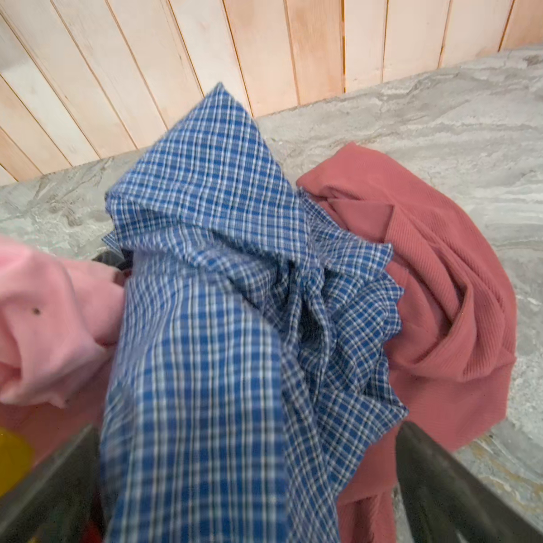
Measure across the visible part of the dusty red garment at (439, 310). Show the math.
Actual span ≈ 24.4 cm
Opposite edges: (363, 147), (493, 424)
Span in the image = √((493 − 363)² + (424 − 147)²) = 306 px
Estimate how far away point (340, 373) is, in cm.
16.5
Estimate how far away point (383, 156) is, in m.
0.306
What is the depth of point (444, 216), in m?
0.246
